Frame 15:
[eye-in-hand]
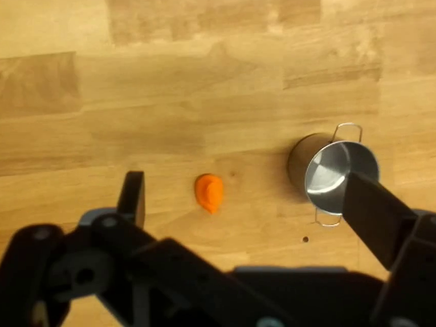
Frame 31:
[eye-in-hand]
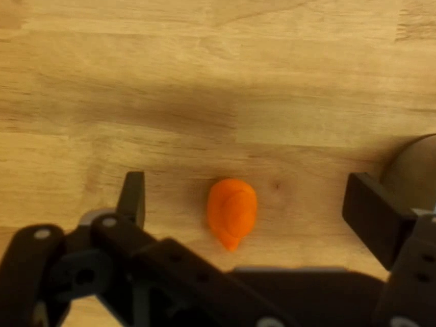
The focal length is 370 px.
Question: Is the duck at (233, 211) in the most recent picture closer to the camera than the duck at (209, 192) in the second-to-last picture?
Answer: Yes.

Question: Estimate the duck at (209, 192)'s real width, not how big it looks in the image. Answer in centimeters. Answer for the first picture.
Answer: About 3.9cm.

